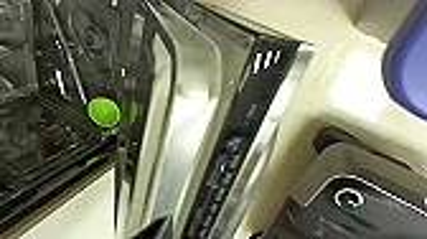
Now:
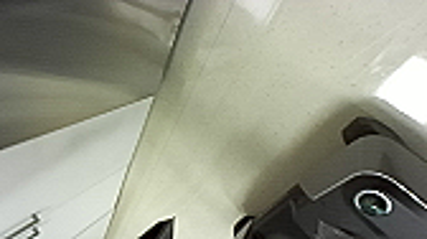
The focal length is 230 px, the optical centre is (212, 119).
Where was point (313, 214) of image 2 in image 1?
[308, 219]
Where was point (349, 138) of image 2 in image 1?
[319, 148]
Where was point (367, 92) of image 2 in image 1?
[322, 105]
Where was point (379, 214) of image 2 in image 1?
[356, 207]
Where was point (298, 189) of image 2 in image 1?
[291, 200]
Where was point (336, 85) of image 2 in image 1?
[298, 105]
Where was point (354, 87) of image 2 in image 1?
[312, 105]
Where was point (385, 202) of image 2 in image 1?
[357, 196]
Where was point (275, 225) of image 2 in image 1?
[280, 237]
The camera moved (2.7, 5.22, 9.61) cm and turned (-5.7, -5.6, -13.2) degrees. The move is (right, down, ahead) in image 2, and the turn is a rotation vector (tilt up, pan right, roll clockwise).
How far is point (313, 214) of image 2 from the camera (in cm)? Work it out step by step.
In image 1: (308, 219)
Lens distortion: small
With the camera's turn undone = (308, 219) rotated by (5.7, 5.6, 13.2) degrees = (307, 218)
Parallax in x = 307 − 313 = -6 px, too small to triangulate
Estimated depth ≈ 51.4 cm
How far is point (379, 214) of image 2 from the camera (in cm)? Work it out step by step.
In image 1: (356, 207)
Lens distortion: small
With the camera's turn undone = (356, 207) rotated by (5.7, 5.6, 13.2) degrees = (360, 220)
Parallax in x = 360 − 379 = -19 px
Pixels from centre = 360 − 212 = 148 px
Depth = (focal length × move right − pixels from centre × move ahead) ÷ parallax = (230 × 2.7 − 148 × 9.61) ÷ (-19) = (621 − 1422.28) ÷ (-19) = -801.28 ÷ (-19) = 42.2 cm
